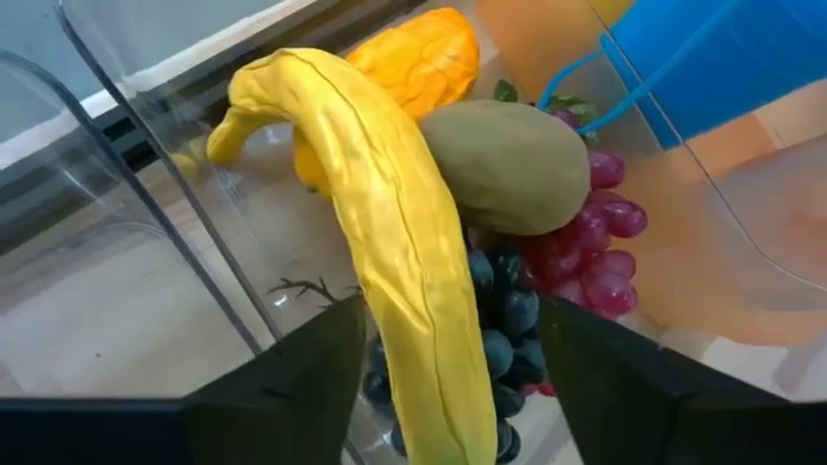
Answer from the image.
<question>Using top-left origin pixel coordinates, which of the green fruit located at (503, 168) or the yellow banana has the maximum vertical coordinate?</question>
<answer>the yellow banana</answer>
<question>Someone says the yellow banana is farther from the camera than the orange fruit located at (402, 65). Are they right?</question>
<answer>no</answer>
